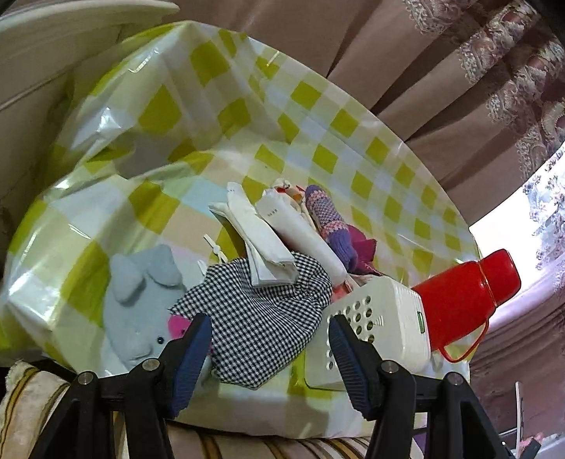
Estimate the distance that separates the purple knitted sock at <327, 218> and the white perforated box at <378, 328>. 165 millimetres
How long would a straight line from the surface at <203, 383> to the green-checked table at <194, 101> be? 310 millimetres
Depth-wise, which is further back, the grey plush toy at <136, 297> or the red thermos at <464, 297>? the red thermos
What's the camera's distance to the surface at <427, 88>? 429 millimetres
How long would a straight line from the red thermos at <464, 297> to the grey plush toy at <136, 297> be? 431 millimetres
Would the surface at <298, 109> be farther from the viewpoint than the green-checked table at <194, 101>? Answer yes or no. yes
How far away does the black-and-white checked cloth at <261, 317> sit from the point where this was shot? 186 millimetres
